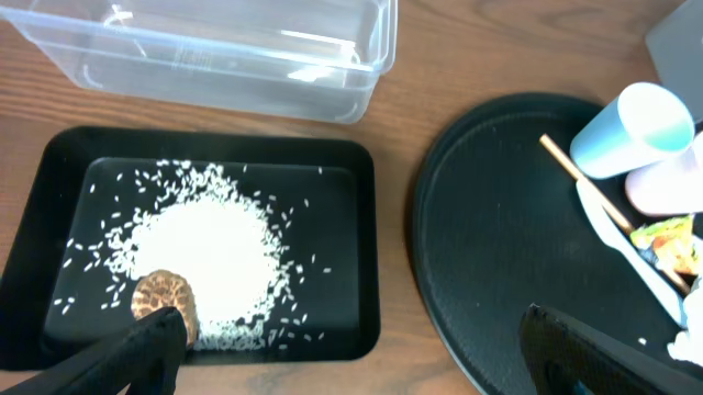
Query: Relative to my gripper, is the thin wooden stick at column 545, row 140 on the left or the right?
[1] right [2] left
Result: 1
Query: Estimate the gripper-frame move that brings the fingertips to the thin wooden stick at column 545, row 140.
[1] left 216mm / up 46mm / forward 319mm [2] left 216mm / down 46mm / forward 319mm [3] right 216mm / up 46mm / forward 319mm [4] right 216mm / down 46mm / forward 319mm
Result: 4
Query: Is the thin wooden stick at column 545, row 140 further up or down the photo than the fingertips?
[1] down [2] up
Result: 2
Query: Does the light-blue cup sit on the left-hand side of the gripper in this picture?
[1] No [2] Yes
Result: 1
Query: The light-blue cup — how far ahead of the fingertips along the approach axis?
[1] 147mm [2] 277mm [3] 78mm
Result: 2
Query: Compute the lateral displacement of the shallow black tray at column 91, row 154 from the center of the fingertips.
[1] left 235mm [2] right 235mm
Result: 1
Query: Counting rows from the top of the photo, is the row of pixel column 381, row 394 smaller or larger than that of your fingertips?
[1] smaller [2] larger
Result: 2
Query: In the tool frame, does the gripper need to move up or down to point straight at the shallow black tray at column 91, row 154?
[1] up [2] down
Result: 2
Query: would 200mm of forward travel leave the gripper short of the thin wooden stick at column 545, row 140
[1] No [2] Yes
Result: 2
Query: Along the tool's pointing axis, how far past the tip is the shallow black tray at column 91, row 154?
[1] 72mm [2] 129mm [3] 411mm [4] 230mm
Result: 4
